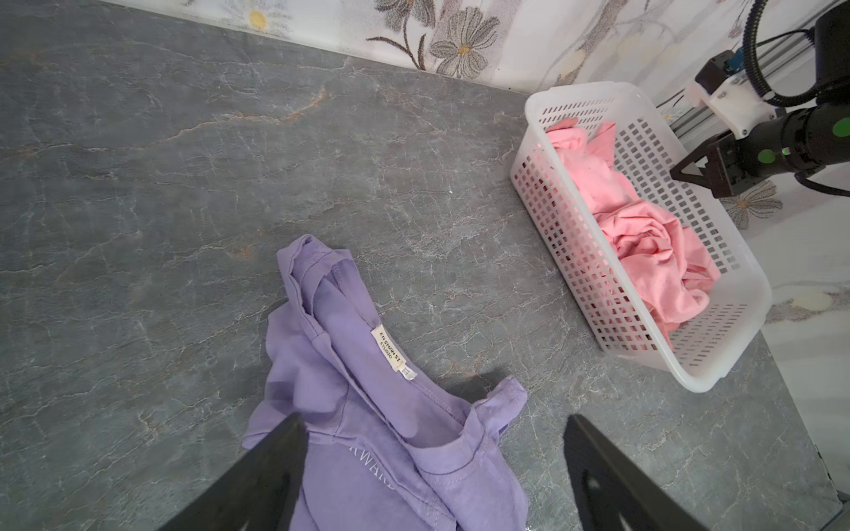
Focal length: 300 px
Q: Would tapping the white basket near 709,341 from the left move it closer to the middle of the image?
A: no
Q: If air were blown at the white basket near 709,341 from the outside inward toward the photo's middle, which way would the white basket near 709,341 be pushed, left or right?
A: left
